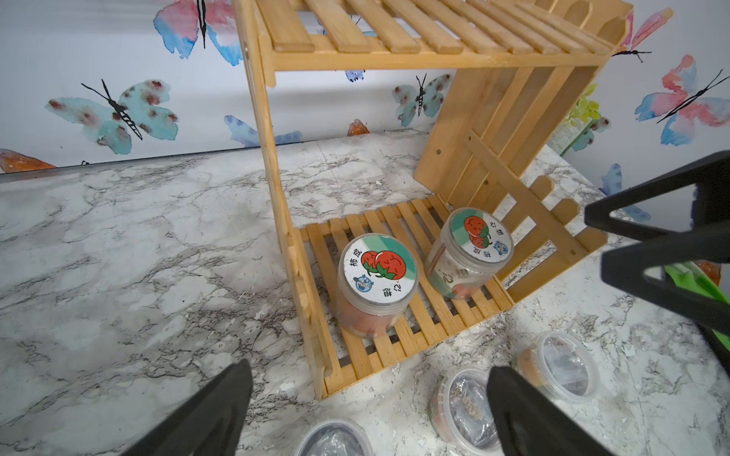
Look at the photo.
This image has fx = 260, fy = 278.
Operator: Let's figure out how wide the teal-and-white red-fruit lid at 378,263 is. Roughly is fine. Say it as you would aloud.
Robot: Seventy-six millimetres.
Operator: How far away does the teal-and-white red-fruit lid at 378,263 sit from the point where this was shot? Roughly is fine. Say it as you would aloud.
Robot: Two hundred sixty-two millimetres.
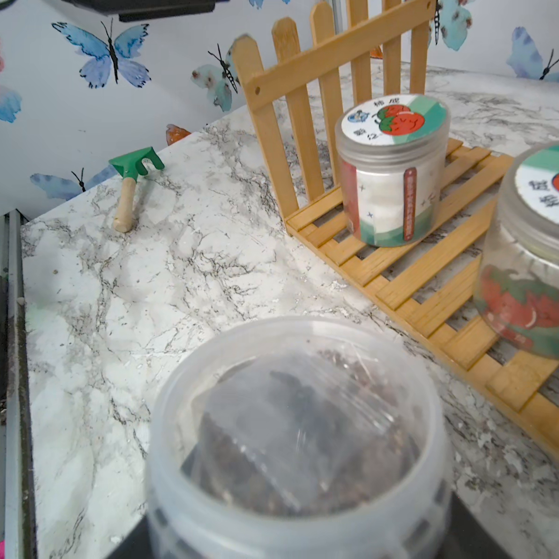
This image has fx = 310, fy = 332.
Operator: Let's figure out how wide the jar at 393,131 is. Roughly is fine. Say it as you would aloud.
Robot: Seventy-five millimetres.
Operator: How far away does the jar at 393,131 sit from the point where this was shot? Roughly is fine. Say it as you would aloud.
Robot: Two hundred twenty-three millimetres.
